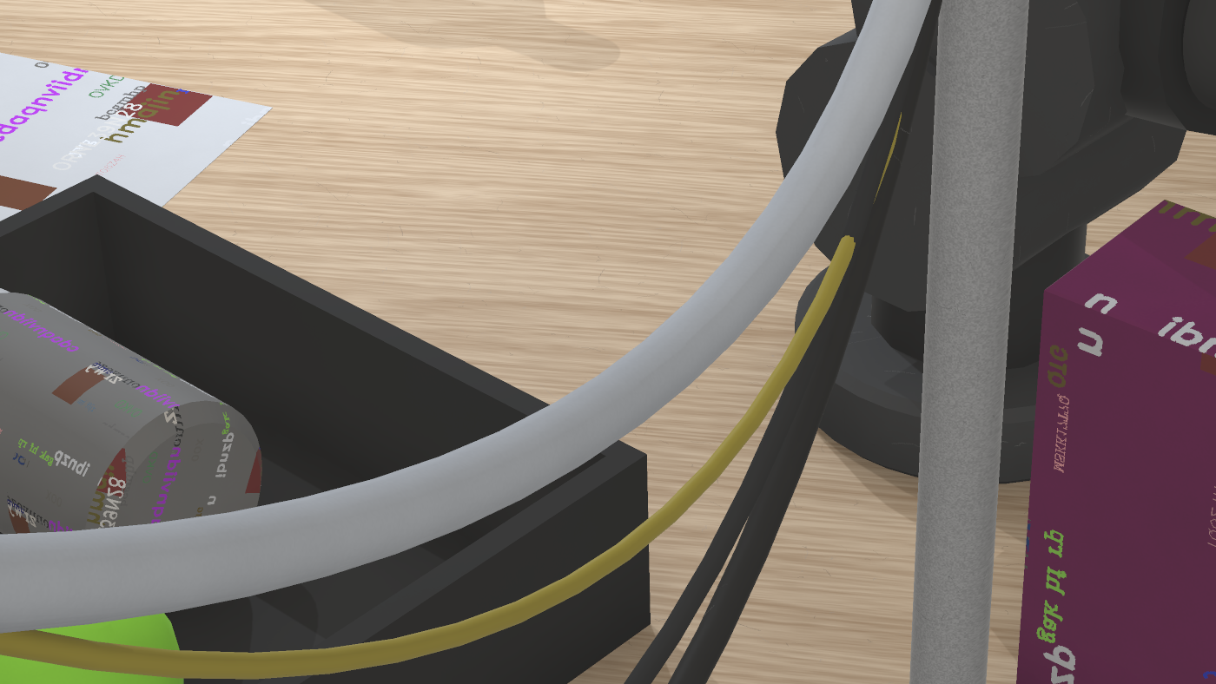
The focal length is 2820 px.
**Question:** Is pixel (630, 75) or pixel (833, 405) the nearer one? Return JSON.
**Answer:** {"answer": "pixel (833, 405)"}

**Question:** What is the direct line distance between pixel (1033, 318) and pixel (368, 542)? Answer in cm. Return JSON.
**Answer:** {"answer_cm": 66.6}

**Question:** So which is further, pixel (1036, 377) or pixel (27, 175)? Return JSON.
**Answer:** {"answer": "pixel (27, 175)"}

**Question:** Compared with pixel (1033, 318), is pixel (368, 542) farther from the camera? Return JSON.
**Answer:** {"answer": false}

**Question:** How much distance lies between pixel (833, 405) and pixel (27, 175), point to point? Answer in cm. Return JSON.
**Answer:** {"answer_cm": 42.2}

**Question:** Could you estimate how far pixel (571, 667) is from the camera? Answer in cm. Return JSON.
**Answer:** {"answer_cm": 98.4}

